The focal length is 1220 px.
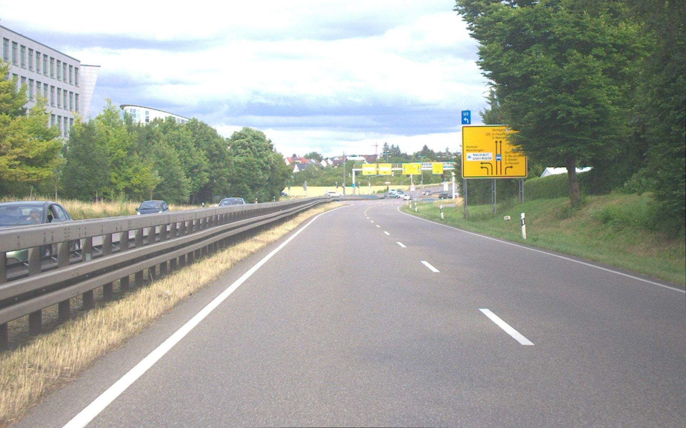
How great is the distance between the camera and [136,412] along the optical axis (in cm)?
859

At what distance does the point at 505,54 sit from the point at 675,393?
144 ft

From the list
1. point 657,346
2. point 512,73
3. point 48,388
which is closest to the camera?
point 48,388

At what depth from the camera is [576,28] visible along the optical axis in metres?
50.2

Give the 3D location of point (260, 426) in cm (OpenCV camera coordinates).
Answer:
(-52, 141, 801)

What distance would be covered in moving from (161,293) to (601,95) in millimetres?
36188

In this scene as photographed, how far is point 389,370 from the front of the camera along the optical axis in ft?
34.9

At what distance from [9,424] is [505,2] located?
46.8m

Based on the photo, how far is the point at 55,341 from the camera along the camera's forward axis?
11.8m

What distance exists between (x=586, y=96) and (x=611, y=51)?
2.08 meters

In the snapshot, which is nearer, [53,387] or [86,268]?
[53,387]

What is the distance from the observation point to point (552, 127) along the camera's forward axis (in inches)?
2087

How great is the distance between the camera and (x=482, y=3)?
183ft

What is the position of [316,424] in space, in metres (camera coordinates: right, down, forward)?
(-0.16, 1.41, 8.07)

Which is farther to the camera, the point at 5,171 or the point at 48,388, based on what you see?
the point at 5,171

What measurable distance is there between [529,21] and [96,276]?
40.6 metres

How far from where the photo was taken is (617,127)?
5262cm

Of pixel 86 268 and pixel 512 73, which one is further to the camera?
pixel 512 73

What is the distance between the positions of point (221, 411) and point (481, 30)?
49180 millimetres

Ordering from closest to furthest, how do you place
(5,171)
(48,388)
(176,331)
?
(48,388), (176,331), (5,171)

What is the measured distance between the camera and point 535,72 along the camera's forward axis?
51472 millimetres

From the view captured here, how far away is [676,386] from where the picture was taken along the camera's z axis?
32.5 feet

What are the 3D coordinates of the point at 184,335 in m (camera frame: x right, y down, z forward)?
(-1.66, 1.33, 13.00)
